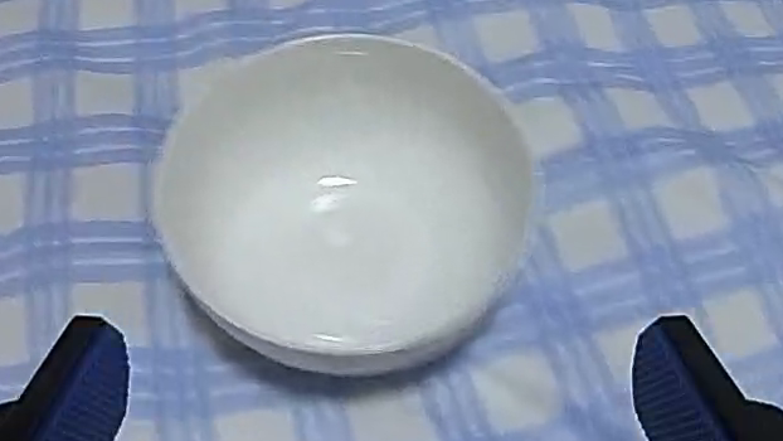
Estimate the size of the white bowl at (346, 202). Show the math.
Physical span ≈ 13.4 cm
Edges: (152, 186), (531, 220)
Apparent span = √((531 − 152)² + (220 − 186)²) = 381 px
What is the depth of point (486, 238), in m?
0.29
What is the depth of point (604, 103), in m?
0.35
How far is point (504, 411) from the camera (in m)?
0.27
